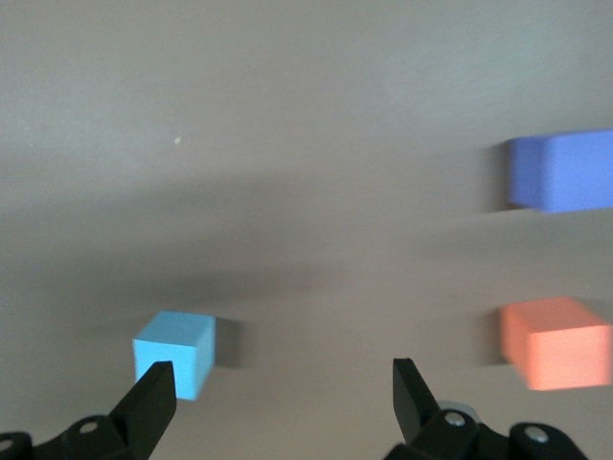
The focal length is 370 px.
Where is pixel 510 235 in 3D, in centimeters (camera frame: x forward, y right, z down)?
(35.4, 19.3, 0.4)

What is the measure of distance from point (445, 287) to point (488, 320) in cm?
5.8

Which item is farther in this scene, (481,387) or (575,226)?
(481,387)

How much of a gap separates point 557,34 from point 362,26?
163 mm

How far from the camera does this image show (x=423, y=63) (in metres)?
0.319

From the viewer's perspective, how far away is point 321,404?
41.5 centimetres

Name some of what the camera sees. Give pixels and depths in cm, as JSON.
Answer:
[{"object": "blue block", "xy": [176, 352], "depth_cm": 33.2}, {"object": "purple block", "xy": [562, 171], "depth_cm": 28.0}, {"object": "orange block", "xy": [556, 342], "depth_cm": 31.9}]

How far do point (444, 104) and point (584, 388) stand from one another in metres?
0.335

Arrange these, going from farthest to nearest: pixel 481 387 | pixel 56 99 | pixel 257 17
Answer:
pixel 481 387, pixel 56 99, pixel 257 17

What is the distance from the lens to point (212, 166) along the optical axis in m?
0.352

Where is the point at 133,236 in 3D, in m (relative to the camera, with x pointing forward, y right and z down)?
(0.374, -0.178, 0.005)

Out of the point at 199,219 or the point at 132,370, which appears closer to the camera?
the point at 199,219

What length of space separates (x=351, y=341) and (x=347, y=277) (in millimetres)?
73

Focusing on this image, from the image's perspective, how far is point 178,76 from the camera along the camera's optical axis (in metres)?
0.333

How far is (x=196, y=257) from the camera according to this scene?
377 millimetres

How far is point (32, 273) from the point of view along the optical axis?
0.389 metres

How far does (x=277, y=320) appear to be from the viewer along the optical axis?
391 mm

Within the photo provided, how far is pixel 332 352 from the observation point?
0.397 m
